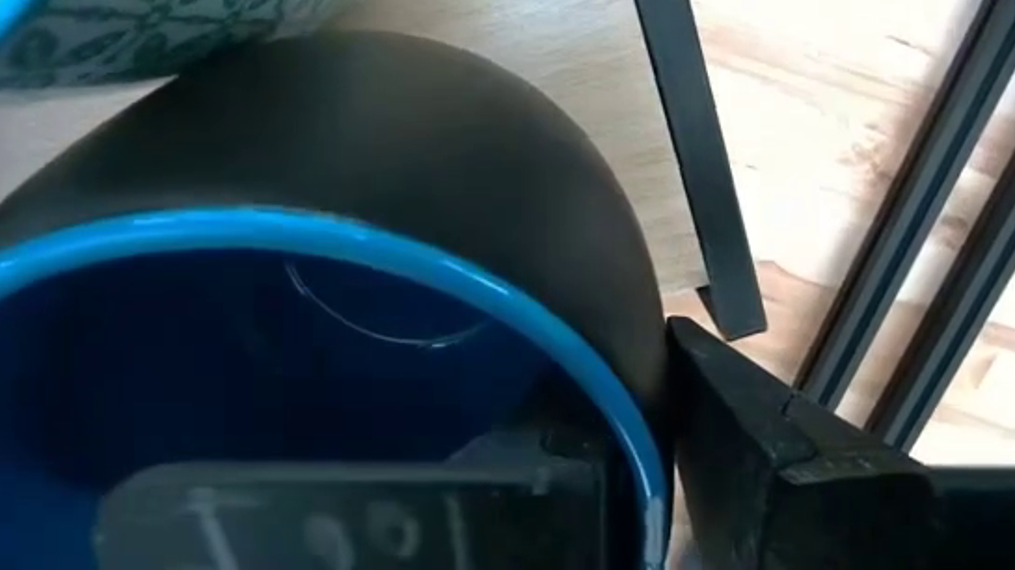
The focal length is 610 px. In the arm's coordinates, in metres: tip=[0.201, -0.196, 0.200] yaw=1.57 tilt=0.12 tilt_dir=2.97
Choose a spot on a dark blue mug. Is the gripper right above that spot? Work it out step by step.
Dark blue mug: at (265, 403)
Spot straight below the gripper: (648, 339)
Gap right in the image ≈ -0.081 m
Gap up in the image ≈ -0.021 m
Image right, in the arm's axes = (cos(yaw), sin(yaw)) = (cos(1.57), sin(1.57)) = (0.001, 1.000)
Image up, in the arm's axes = (-sin(yaw), cos(yaw)) = (-1.000, 0.001)
Move = gap right × image right + gap up × image up = -0.081 × (0.001, 1.000) + (-0.021) × (-1.000, 0.001) = (0.021, -0.081) m
Target = tip + move = (0.201, -0.196) + (0.021, -0.081) = (0.222, -0.277) m
Distance to move = √(0.021² + (-0.081)²) = 0.084 m
Lined up (within 0.02 m)? 0.084 ≥ 0.02, so no
